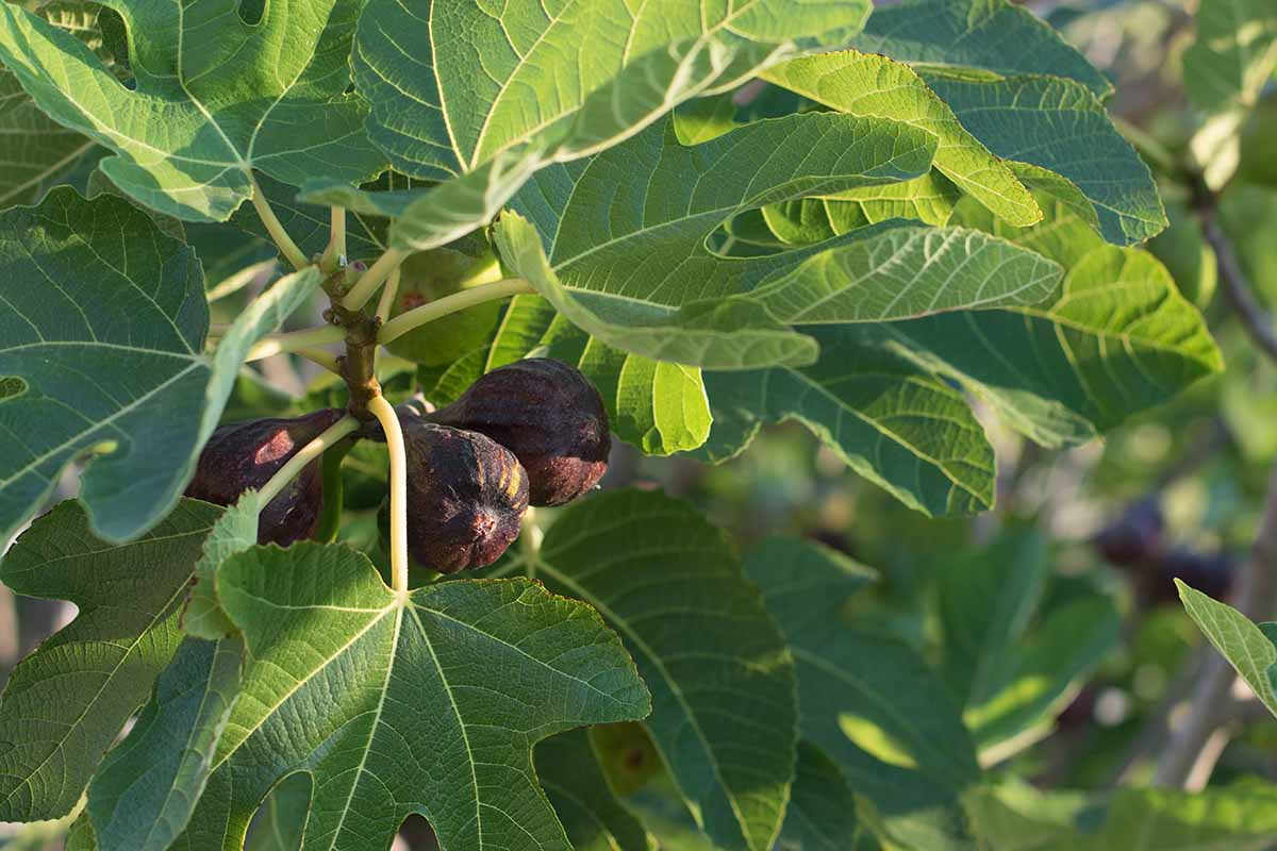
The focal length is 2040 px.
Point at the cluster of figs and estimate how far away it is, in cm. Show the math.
Pixel: (447, 462)
Opposite edges: (186, 493), (608, 443)
Size in the image = sqrt((608 - 186)^2 + (493 - 443)^2) = 425 px
Actual size: about 11.5 cm
Depth = focal length * actual size / size in the image = 2040 * 11.5 / 425 = 55.2 cm
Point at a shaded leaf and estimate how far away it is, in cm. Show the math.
Pixel: (867, 420)
Opposite edges: (709, 374), (992, 463)
Size in the image = sqrt((992 - 709)^2 + (463 - 374)^2) = 297 px
Actual size: about 9.8 cm
Depth = focal length * actual size / size in the image = 2040 * 9.8 / 297 = 67.3 cm
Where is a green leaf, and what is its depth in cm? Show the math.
Pixel: (1073, 349)
Opposite edges: (883, 344), (1208, 333)
Size in the image = sqrt((1208 - 883)^2 + (344 - 333)^2) = 325 px
Actual size: about 11.3 cm
Depth = focal length * actual size / size in the image = 2040 * 11.3 / 325 = 70.9 cm
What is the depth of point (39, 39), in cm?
52.3
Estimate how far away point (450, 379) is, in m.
0.632
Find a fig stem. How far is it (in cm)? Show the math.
Pixel: (396, 490)
Opposite edges: (383, 396), (403, 593)
Size in the image = sqrt((403 - 383)^2 + (593 - 396)^2) = 198 px
Actual size: about 5.3 cm
Depth = focal length * actual size / size in the image = 2040 * 5.3 / 198 = 54.6 cm
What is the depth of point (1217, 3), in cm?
90.8
